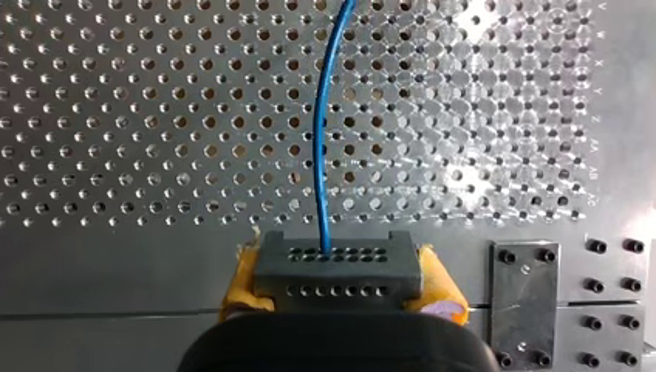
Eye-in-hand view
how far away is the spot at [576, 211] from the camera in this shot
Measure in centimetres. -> 35.3 centimetres.
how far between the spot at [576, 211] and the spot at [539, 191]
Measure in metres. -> 0.033 metres.
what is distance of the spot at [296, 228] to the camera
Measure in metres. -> 0.344 metres.
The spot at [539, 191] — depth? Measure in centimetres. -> 34.9 centimetres.
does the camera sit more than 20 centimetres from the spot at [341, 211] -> Yep.
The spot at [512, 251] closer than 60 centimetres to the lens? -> Yep.
